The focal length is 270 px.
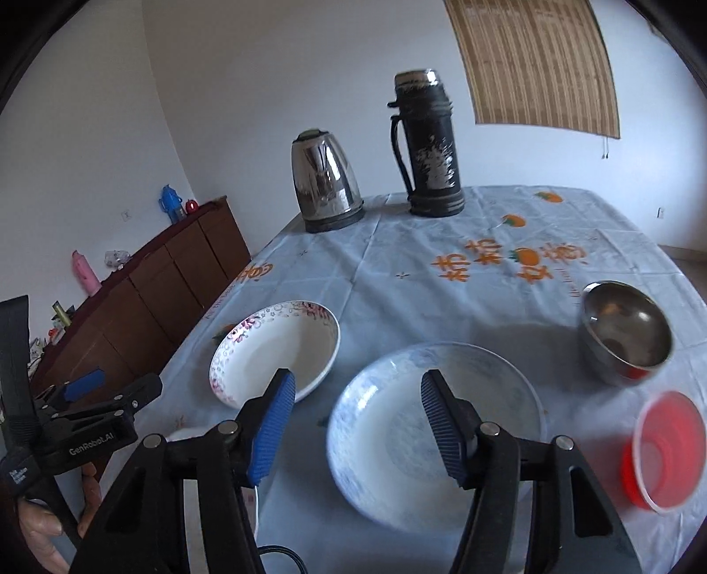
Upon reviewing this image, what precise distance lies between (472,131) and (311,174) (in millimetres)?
1449

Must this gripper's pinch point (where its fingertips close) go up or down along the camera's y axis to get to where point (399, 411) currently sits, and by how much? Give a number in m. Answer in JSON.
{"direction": "down", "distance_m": 0.061}

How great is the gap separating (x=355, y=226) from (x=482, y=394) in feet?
1.613

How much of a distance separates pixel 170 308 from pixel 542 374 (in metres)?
2.155

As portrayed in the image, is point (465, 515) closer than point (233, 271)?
Yes

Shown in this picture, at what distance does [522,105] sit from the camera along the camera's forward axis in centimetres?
114.8

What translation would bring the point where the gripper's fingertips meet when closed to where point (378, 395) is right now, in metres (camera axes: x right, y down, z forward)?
(0.019, 0.048, 0.111)

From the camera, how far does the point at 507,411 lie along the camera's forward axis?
0.190 meters

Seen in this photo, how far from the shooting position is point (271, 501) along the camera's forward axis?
7.36 inches

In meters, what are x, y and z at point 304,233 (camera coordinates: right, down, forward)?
(-0.131, -0.177, 0.660)

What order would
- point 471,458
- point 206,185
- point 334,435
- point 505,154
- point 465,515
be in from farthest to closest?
point 206,185
point 505,154
point 334,435
point 465,515
point 471,458

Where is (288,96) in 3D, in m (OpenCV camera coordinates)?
(-0.484, -1.487, 1.481)

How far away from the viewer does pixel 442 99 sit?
0.407m

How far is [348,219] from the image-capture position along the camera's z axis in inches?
24.70

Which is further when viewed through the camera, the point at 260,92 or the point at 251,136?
the point at 251,136

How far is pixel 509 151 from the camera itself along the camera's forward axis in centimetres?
138.2

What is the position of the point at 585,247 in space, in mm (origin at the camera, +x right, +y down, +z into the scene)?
(418, -104, 354)

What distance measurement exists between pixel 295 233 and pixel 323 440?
56.2 centimetres

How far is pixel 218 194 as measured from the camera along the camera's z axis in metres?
2.187

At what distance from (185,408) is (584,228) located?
77.0 centimetres

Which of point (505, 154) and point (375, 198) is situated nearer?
point (375, 198)

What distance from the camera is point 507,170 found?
4.805 ft

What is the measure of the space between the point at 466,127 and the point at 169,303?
2415 mm

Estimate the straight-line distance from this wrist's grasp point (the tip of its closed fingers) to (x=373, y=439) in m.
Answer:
0.118

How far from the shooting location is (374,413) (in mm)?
231

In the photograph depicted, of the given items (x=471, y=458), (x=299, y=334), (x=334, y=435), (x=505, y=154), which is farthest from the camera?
(x=505, y=154)

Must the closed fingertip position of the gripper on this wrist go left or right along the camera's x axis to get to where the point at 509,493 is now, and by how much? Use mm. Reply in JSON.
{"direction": "right", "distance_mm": 35}
